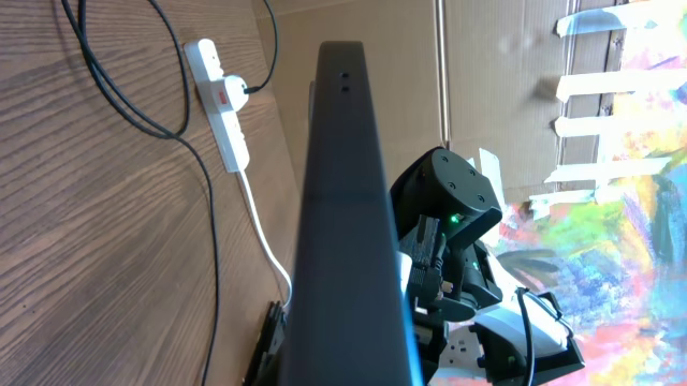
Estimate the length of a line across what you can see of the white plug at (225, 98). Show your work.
Real size: about 20.1 cm
Opposite edges: (205, 38), (247, 162)
Size in pixels = sqrt((247 - 205)^2 + (162 - 38)^2) = 131 px
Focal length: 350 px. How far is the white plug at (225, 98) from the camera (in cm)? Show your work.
Distance = focal length * real size / size in pixels = 350 * 20.1 / 131 = 53.7 cm
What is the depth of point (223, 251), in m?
0.54
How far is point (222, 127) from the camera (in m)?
0.55
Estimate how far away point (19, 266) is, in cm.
24.2
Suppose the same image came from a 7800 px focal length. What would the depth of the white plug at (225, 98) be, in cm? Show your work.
Distance = focal length * real size / size in pixels = 7800 * 20.1 / 131 = 1196.8 cm
